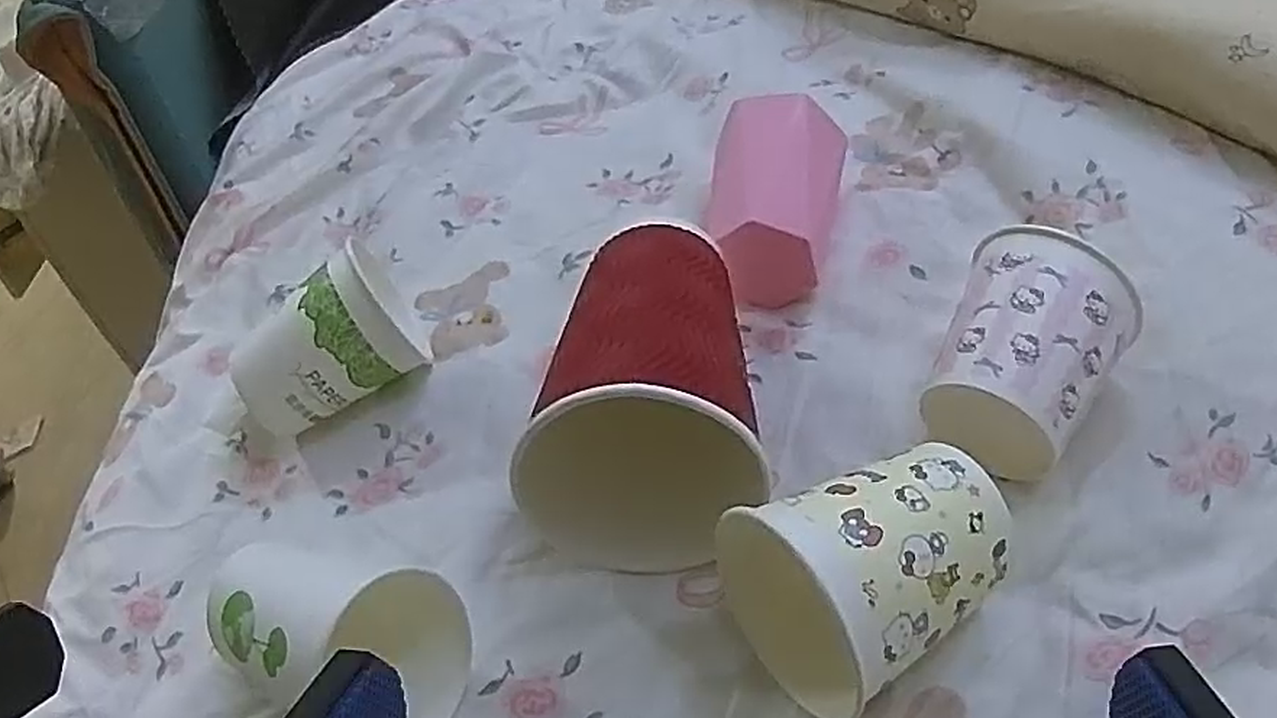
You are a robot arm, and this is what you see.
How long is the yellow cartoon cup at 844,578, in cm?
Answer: 9.1
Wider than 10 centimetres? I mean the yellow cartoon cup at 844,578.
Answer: No
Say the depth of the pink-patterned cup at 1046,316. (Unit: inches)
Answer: 11.6
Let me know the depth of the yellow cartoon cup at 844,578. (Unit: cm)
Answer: 22.9
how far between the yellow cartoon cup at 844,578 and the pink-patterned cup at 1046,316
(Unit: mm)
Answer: 126
